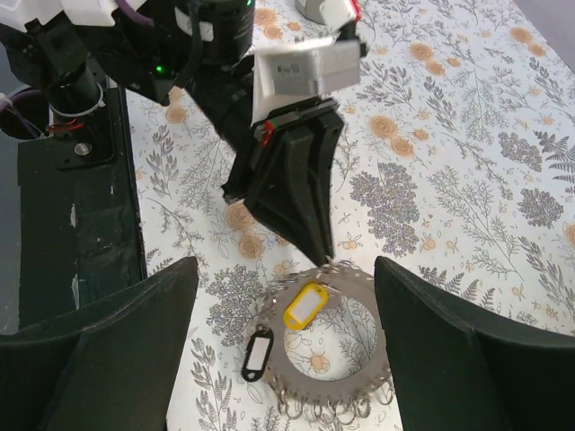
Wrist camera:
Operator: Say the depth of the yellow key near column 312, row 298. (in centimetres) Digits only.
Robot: 34.6
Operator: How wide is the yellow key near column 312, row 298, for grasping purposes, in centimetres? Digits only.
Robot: 2.7
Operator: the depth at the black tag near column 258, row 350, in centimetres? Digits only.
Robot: 32.4
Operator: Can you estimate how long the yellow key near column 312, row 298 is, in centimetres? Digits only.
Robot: 5.3
